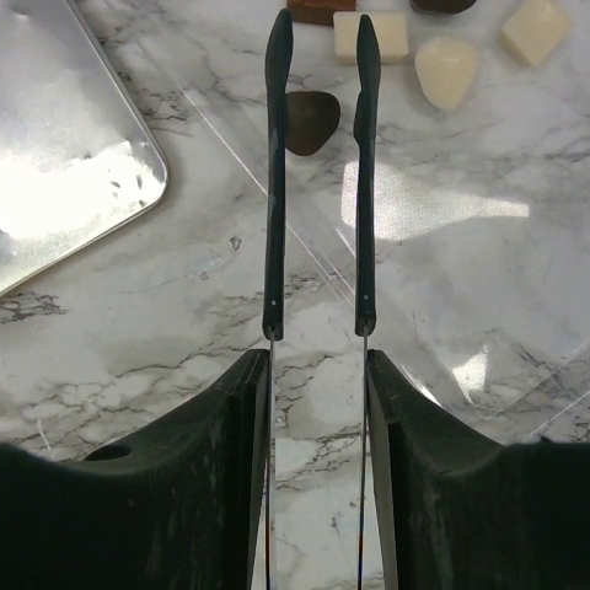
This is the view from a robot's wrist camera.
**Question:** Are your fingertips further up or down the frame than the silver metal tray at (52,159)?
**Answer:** In the frame, the fingertips appear further down.

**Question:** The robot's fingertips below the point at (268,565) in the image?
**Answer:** No.

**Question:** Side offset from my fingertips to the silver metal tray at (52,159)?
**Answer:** That's 14.6 centimetres to the left.

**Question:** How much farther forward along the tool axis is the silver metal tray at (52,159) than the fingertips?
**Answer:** 14.0 centimetres more.

